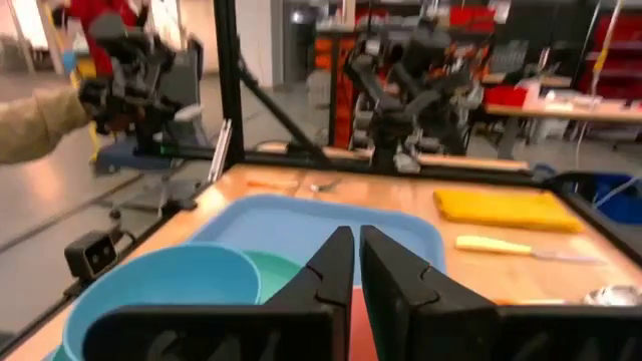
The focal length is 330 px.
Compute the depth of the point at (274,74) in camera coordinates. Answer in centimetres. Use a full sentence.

The camera is separated from the point at (274,74) by 501.5 centimetres.

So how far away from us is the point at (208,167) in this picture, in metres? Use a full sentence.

The point at (208,167) lies at roughly 0.749 metres from the camera.

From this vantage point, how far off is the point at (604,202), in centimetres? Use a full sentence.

The camera is separated from the point at (604,202) by 230.3 centimetres.

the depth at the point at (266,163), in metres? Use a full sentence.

Measured from the camera, the point at (266,163) is 0.789 metres away.

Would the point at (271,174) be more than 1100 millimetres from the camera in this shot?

no

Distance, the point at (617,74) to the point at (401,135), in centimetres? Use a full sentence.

Measured in 3D, the distance from the point at (617,74) to the point at (401,135) is 401.3 centimetres.

